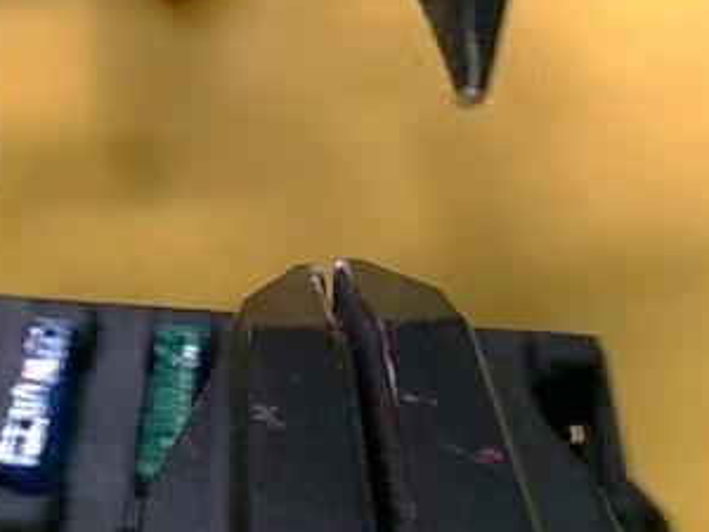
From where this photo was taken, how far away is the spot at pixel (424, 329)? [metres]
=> 0.08 m
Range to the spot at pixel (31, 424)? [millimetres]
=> 107 mm
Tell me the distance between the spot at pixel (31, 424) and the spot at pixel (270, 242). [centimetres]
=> 6 cm
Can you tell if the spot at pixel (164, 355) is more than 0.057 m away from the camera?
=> yes
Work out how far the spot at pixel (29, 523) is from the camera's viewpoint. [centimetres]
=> 10 cm
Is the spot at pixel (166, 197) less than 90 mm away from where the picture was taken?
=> no
